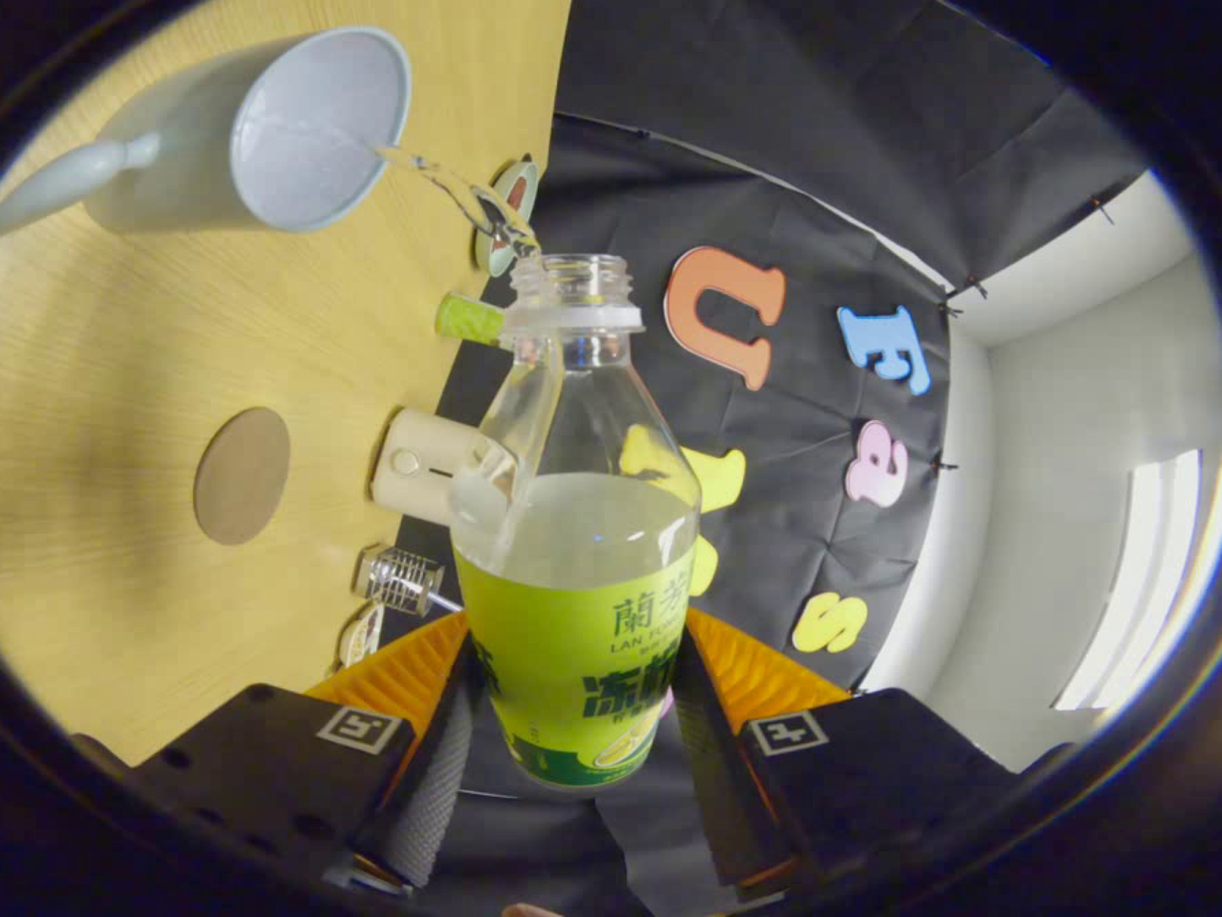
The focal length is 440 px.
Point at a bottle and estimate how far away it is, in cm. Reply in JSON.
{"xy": [575, 487], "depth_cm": 9.0}
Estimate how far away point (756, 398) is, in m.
0.86
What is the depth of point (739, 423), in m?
0.85
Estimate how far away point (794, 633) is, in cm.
86.7
